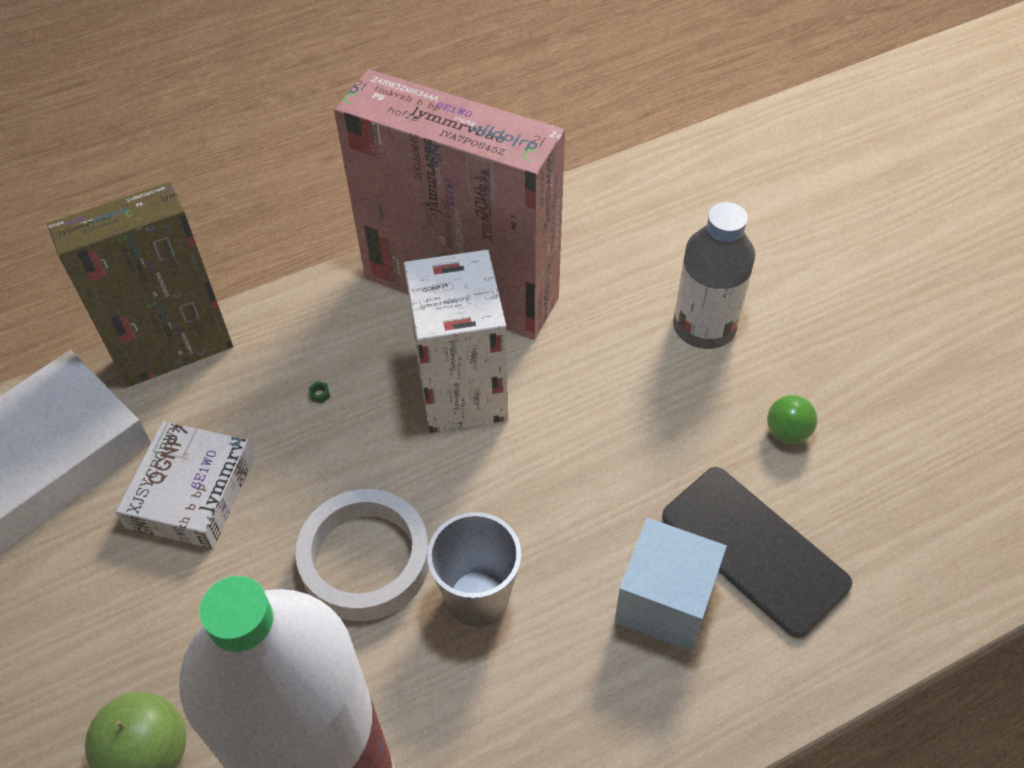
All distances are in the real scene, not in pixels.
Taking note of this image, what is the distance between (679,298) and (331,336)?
12.02 inches

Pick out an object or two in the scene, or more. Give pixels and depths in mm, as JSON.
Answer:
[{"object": "cup", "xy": [475, 566], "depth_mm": 827}, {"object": "ball", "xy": [792, 419], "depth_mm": 870}]

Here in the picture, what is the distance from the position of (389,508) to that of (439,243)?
227mm

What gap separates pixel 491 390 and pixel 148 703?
0.339 m

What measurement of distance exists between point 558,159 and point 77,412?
0.433m

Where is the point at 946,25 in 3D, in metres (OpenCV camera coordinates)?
(0.957, -0.789, 2.418)

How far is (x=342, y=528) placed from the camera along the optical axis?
2.821 ft

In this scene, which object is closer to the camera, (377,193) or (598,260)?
(377,193)

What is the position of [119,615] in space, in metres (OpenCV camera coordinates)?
(-0.293, 0.173, 0.820)

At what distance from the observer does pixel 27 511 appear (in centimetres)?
84.5

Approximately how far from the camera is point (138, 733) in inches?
27.99

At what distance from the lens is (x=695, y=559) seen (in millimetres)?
776

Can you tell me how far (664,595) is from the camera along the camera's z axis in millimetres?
760

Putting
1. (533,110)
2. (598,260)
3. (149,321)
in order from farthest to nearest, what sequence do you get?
(533,110), (598,260), (149,321)

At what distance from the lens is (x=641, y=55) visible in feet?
7.780

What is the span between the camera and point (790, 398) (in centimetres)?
88.0

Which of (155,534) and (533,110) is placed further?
(533,110)

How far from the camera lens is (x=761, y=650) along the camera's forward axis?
799 millimetres
